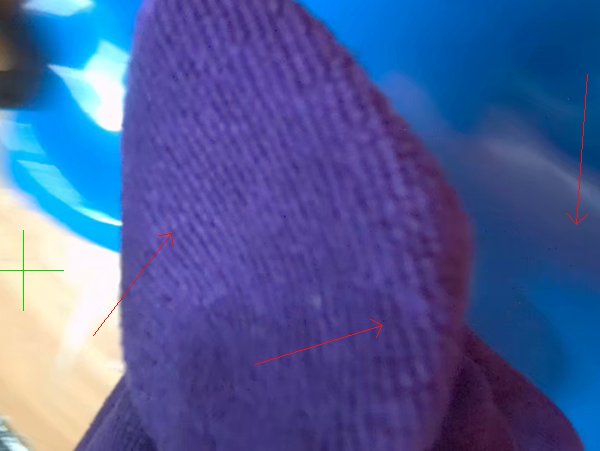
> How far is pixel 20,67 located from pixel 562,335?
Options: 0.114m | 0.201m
0.201m
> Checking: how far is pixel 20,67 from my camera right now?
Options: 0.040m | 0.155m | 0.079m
0.155m
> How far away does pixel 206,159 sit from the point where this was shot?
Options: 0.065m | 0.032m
0.065m
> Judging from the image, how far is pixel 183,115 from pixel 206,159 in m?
0.007m.
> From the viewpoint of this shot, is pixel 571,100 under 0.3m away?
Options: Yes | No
Yes
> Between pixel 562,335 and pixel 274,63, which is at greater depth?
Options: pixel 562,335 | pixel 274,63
pixel 562,335
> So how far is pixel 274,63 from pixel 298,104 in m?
0.006m.
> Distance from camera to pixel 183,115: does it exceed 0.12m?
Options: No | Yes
No
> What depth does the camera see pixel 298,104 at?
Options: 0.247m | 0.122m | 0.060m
0.060m
